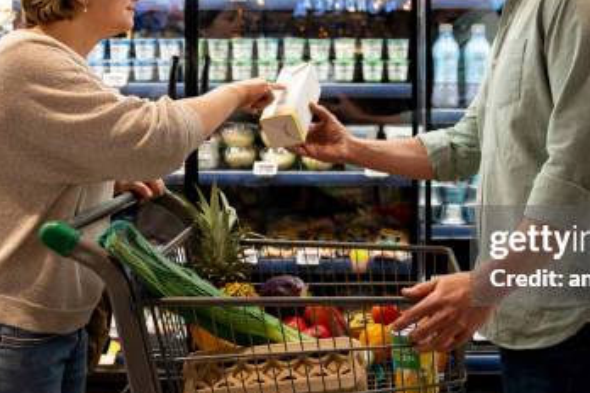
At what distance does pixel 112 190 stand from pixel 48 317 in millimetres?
315

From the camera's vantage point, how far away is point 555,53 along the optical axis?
148 centimetres

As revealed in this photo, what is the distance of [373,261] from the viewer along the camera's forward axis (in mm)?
3720

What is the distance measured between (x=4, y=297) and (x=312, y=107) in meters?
0.71

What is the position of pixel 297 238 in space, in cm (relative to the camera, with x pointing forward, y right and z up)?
(367, 1, -16)

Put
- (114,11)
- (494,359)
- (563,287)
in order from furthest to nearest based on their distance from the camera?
1. (494,359)
2. (114,11)
3. (563,287)

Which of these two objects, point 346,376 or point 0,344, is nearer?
point 346,376

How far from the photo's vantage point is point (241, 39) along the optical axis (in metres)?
3.65

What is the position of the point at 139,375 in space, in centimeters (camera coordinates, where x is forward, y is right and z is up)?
(130, -21, -24)

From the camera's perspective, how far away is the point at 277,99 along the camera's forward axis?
1.77m

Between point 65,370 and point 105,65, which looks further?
point 105,65

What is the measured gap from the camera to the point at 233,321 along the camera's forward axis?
141 cm

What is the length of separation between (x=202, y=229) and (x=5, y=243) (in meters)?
0.35

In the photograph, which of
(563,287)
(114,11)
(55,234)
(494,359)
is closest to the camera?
(55,234)

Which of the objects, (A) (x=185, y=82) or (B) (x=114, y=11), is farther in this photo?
(A) (x=185, y=82)

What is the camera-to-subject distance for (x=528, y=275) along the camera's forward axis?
4.78 ft

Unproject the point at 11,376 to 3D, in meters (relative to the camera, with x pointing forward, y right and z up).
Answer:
(1.72, -0.50, -0.32)

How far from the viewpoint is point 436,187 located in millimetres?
3642

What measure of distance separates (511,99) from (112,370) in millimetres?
2203

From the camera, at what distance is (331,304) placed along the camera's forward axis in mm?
1298

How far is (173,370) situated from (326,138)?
0.82 meters

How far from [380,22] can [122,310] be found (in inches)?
101

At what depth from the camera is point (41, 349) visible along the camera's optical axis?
1.75 m
